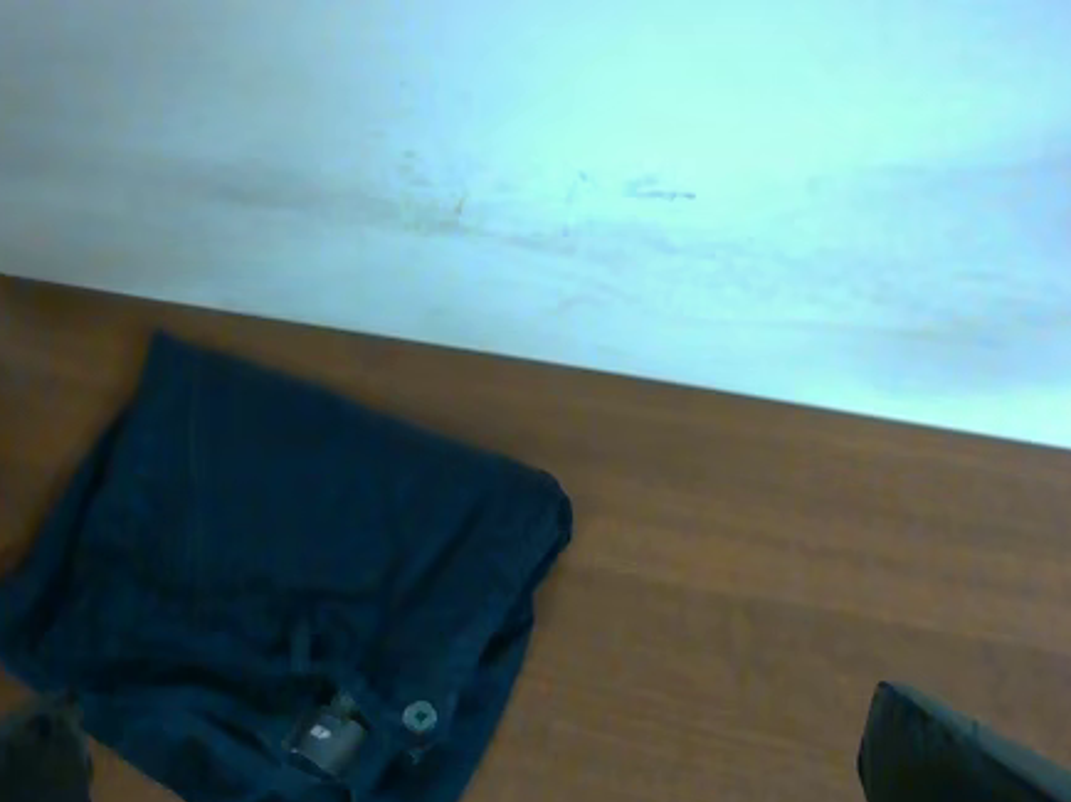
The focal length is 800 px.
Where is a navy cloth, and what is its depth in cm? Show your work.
Location: (289, 558)
Opposite edges: (96, 445), (492, 728)
Apparent size = √((492 − 96)² + (728 − 445)²) = 487 px
Physical size ≈ 30.2 cm
Depth = focal length × physical size / apparent size = 800 × 30.2 / 487 = 49.6 cm
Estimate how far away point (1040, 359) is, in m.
0.484
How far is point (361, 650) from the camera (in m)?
0.441
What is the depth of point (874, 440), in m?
0.557
